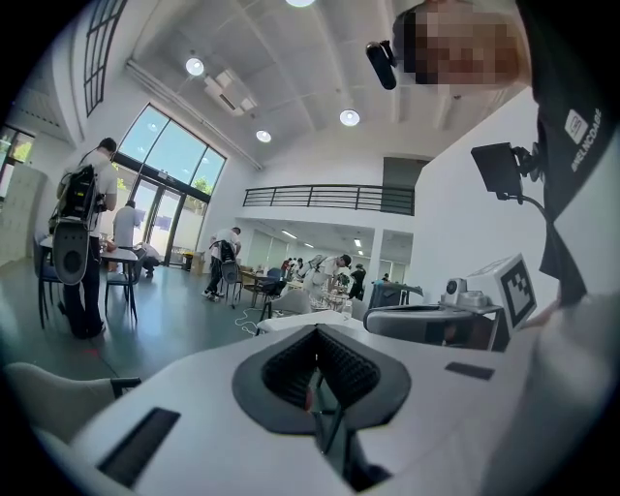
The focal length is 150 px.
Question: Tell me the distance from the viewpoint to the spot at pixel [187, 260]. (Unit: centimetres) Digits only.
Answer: 388.4

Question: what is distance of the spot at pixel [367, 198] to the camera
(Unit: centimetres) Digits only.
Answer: 367.5

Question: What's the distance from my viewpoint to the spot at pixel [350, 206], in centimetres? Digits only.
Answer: 392.3

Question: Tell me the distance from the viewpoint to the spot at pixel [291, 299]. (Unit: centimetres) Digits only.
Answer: 158.8

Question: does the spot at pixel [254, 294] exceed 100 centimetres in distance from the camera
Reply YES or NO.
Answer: YES

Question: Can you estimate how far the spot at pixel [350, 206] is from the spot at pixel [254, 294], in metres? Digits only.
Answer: 3.270

